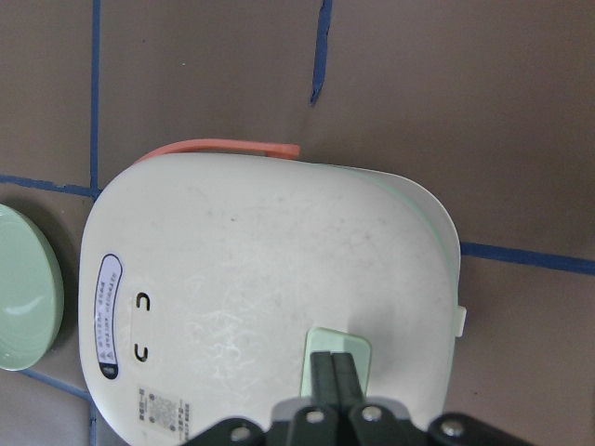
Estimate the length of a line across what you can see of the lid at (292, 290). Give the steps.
Physical size ≈ 18.3 cm
Edges: (78, 306), (458, 279)
Apparent size = √((458 - 78)² + (306 - 279)²) = 381 px
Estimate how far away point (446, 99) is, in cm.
31.3
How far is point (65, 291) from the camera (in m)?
0.495
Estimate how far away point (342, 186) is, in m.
0.170
